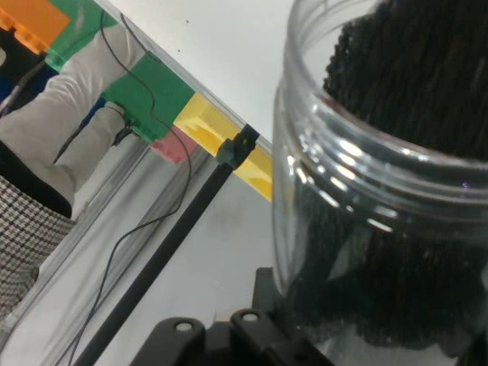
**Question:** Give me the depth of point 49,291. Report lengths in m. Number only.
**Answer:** 2.79

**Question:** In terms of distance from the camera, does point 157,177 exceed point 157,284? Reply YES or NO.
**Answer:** YES

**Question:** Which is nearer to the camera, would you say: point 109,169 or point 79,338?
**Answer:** point 79,338

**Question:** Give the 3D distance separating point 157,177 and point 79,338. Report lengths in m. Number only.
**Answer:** 0.91

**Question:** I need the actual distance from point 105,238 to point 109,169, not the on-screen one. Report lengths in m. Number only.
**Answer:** 0.79

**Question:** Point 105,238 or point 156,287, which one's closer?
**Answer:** point 156,287

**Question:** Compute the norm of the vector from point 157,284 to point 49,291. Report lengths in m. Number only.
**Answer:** 1.19

